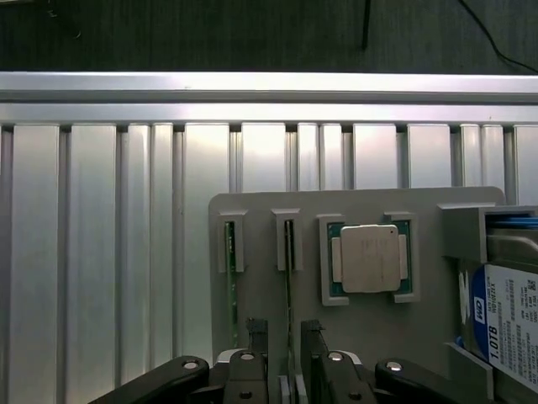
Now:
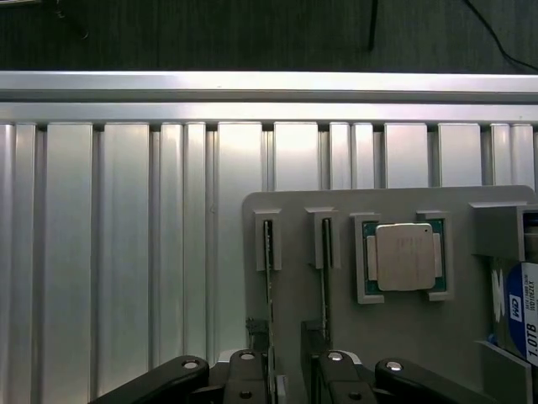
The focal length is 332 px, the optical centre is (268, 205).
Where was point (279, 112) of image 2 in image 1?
[248, 113]
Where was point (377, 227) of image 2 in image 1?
[342, 229]
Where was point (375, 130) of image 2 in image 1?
[344, 131]
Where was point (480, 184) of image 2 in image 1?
[449, 185]
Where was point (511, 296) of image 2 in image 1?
[475, 298]
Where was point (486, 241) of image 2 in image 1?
[452, 243]
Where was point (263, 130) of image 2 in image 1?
[231, 130]
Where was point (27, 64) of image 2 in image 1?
[19, 63]
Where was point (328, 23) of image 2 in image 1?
[321, 23]
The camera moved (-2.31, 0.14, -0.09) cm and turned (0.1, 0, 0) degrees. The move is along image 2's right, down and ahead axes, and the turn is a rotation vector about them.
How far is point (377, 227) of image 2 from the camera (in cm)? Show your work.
Same point in image 1: (342, 229)
Lens distortion: small
With the camera's turn undone = (342, 229) rotated by (-0.1, 0, 0) degrees = (342, 230)
Disparity in x = 342 − 377 = -35 px
Pixels from centre = 342 − 268 = 74 px
Depth = (focal length × move right − pixels from centre × move ahead) ÷ disparity = (332 × (-2.31) − 74 × (-0.09)) ÷ (-35) = (-766.92 − (-6.66)) ÷ (-35) = -760.26 ÷ (-35) = 21.7 cm
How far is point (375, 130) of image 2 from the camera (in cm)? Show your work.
Same point in image 1: (344, 131)
Lens distortion: small
With the camera's turn undone = (344, 131) rotated by (-0.1, 0, 0) degrees = (344, 132)
Disparity in x = 344 − 375 = -31 px
Pixels from centre = 344 − 268 = 76 px
Depth = (focal length × move right − pixels from centre × move ahead) ÷ disparity = (332 × (-2.31) − 76 × (-0.09)) ÷ (-31) = (-766.92 − (-6.84)) ÷ (-31) = -760.08 ÷ (-31) = 24.5 cm
